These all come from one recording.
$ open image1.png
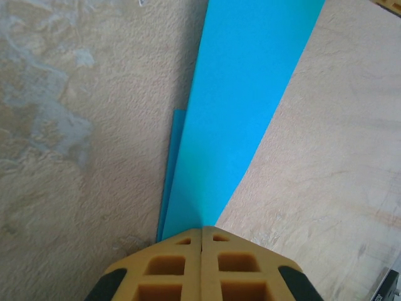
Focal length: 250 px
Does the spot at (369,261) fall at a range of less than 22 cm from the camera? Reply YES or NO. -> NO.
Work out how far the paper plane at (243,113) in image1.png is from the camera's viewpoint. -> The estimated depth of the paper plane at (243,113) in image1.png from the camera is 9.4 cm.
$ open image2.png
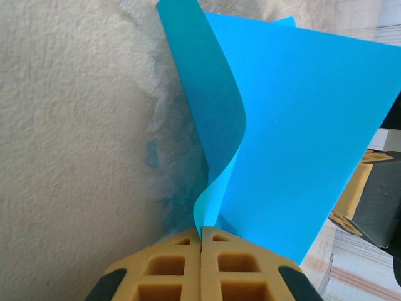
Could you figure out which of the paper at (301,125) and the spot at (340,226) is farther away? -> Between the spot at (340,226) and the paper at (301,125), the one that lies farther from the camera is the spot at (340,226).
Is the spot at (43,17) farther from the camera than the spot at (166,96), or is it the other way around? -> Of the spot at (43,17) and the spot at (166,96), the more remote from the camera is the spot at (166,96).
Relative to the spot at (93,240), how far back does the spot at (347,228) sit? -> How much farther the spot at (347,228) is than the spot at (93,240) from the camera: 9.0 cm.
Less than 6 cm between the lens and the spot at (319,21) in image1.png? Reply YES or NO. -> NO.
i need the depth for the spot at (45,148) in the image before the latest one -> The spot at (45,148) in the image before the latest one sits 5.7 cm from the camera.
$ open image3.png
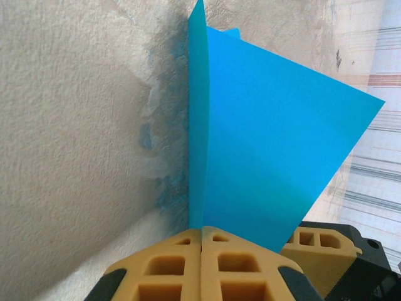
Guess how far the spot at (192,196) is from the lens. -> The picture puts the spot at (192,196) at a depth of 11.8 cm.
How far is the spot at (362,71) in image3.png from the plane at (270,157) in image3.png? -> Measured point to point, the spot at (362,71) in image3.png and the plane at (270,157) in image3.png are 49.3 cm apart.
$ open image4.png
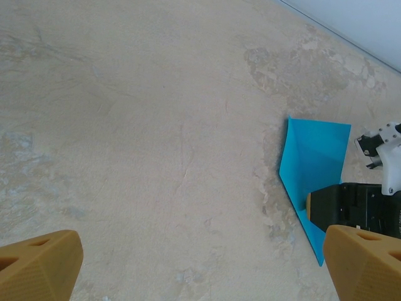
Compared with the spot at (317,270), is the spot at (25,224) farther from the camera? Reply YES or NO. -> NO.
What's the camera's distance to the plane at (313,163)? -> The plane at (313,163) appears at a camera distance of 36.7 cm.
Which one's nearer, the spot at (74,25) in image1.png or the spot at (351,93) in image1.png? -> Between the spot at (74,25) in image1.png and the spot at (351,93) in image1.png, the one that comes first in depth is the spot at (74,25) in image1.png.
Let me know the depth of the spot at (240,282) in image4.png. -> The estimated depth of the spot at (240,282) in image4.png from the camera is 27.3 cm.
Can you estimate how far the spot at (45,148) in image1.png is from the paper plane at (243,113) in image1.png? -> Between the paper plane at (243,113) in image1.png and the spot at (45,148) in image1.png, the distance is 6.7 cm.
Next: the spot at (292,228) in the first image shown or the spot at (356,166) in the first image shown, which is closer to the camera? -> Between the spot at (292,228) in the first image shown and the spot at (356,166) in the first image shown, the one more in the foreground is the spot at (292,228) in the first image shown.
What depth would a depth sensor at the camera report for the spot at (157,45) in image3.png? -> Along the camera's viewing axis, the spot at (157,45) in image3.png is 9.4 cm out.
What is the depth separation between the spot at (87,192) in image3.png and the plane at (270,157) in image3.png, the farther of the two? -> From the camera, the plane at (270,157) in image3.png is more distant than the spot at (87,192) in image3.png by 2.4 cm.
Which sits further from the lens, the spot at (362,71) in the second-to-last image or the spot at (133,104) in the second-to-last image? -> Given the spot at (133,104) in the second-to-last image and the spot at (362,71) in the second-to-last image, the farther one from the lens is the spot at (362,71) in the second-to-last image.
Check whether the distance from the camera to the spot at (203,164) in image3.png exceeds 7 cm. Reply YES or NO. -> YES.
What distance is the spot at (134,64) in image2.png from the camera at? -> Measured from the camera, the spot at (134,64) in image2.png is 7.5 cm away.
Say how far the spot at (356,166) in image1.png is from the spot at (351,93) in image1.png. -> The Euclidean distance from the spot at (356,166) in image1.png to the spot at (351,93) in image1.png measures 6.6 cm.
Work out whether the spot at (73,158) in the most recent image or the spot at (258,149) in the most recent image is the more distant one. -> Between the spot at (73,158) in the most recent image and the spot at (258,149) in the most recent image, the object deeper in the scene is the spot at (258,149) in the most recent image.
